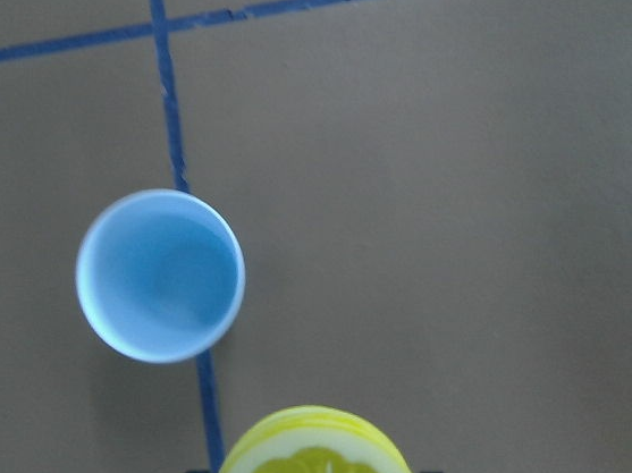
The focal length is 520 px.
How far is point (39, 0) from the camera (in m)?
0.357
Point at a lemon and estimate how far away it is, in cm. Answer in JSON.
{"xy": [303, 445], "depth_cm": 13.4}
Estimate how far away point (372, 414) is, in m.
0.306
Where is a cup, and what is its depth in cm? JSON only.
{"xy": [159, 272], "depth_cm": 31.8}
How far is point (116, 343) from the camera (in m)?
0.257
